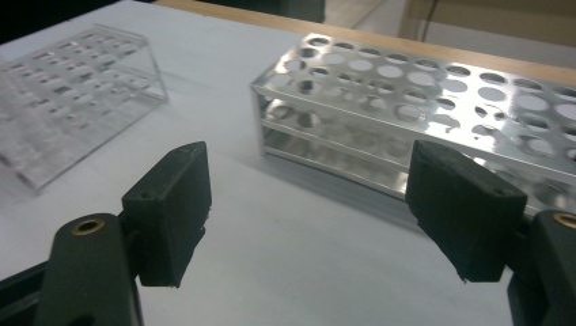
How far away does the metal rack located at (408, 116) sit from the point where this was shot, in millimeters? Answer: approximately 187 millimeters
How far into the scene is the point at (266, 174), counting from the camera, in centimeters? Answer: approximately 25 centimeters
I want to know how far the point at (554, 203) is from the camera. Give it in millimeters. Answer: approximately 164 millimeters
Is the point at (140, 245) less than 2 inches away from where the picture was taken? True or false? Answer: false
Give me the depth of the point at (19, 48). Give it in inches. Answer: approximately 17 inches
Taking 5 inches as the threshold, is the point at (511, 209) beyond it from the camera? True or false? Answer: false
